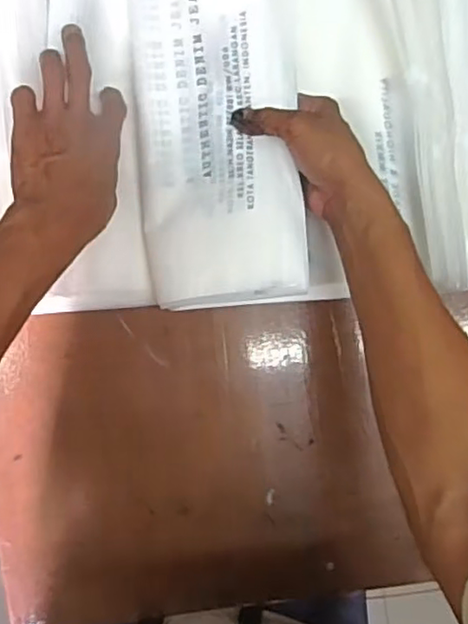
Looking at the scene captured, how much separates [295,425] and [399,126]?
28.4 cm

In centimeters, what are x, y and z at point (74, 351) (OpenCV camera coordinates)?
(-14.5, 3.6, 55.7)

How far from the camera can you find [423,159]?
53.2 centimetres

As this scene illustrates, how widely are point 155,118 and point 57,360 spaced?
232 mm

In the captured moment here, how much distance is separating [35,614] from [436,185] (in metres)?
0.516

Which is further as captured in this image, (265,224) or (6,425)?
(6,425)

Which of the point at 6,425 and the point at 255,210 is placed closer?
the point at 255,210

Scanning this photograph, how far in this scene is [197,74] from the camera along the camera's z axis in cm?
52.8

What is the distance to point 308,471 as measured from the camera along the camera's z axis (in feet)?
1.884

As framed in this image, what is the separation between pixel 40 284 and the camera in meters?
0.425

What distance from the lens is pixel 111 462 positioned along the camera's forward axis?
0.561 meters

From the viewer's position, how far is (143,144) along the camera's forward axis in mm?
541

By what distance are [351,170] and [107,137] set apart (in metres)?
0.192

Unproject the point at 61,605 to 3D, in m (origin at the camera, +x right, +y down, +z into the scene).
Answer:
(-0.156, 0.264, 0.555)

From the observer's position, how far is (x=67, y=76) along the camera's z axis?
0.480 metres

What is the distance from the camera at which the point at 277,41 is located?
1.682ft

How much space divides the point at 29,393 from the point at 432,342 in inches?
13.77

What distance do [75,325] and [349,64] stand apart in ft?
1.110

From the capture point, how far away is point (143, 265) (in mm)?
547

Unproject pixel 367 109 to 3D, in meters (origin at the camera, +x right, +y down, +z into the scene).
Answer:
(0.118, -0.180, 0.551)
